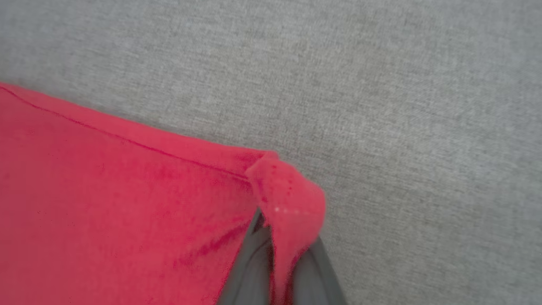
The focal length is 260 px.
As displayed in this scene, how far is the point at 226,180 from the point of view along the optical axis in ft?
0.369

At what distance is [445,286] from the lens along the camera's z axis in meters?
0.111

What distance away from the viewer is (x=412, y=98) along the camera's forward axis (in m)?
0.124

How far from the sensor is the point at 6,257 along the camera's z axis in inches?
4.61

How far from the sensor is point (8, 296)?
0.374 feet

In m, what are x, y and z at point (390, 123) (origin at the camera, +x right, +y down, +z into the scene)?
(0.057, -0.014, 0.123)

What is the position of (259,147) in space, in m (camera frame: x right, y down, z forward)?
(-0.006, -0.003, 0.126)

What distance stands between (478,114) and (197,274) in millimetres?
147

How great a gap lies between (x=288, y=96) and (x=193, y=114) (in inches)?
1.90

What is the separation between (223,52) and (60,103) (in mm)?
82

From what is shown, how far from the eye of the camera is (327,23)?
133 mm

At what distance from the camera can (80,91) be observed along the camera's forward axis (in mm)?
137

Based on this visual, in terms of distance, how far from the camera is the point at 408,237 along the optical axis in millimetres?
115

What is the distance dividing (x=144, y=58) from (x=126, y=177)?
0.211ft

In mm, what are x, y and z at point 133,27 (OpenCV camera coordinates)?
(-76, -68, 140)

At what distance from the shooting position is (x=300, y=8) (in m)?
0.136

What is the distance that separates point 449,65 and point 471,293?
0.107m

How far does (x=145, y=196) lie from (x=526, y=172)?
0.572ft
